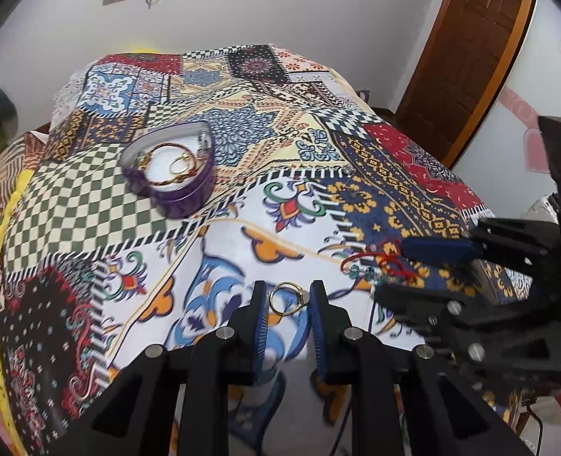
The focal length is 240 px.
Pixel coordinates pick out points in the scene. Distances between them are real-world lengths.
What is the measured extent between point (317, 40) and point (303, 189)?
1.564 m

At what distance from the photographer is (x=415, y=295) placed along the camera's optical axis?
0.103 m

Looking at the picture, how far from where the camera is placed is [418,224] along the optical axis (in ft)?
0.576

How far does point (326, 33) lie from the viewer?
1.134 meters

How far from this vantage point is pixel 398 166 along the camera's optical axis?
0.265 m

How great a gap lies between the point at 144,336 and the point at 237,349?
0.092 meters

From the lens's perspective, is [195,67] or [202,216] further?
[195,67]

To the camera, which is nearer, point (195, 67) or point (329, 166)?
point (329, 166)

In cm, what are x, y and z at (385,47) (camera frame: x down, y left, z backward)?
(-142.3, -80.3, -131.5)

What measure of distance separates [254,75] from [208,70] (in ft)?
0.448

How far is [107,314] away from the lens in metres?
0.128

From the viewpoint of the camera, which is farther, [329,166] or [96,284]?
[329,166]

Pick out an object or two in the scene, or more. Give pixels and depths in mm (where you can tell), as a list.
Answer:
- patterned bedspread (231,123): 273 mm
- gold ring (287,298)
- wooden door (462,58)
- purple heart-shaped tin (197,190): 192 mm

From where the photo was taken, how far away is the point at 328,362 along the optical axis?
2.70 inches

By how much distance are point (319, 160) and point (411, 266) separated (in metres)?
0.129

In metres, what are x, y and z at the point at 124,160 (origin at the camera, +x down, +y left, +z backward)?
(-0.064, 0.150, -0.184)

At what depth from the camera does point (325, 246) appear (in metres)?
0.151

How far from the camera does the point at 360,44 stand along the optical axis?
1255 millimetres
